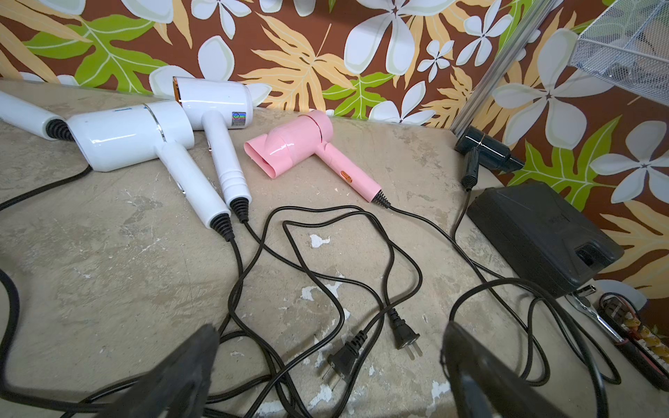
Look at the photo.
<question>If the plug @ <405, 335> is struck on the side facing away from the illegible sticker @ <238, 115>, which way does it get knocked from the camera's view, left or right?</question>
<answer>left</answer>
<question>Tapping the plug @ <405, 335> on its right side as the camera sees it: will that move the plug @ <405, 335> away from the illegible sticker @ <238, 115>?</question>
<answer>no</answer>
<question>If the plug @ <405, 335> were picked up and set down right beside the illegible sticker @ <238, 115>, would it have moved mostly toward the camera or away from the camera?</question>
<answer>away from the camera</answer>
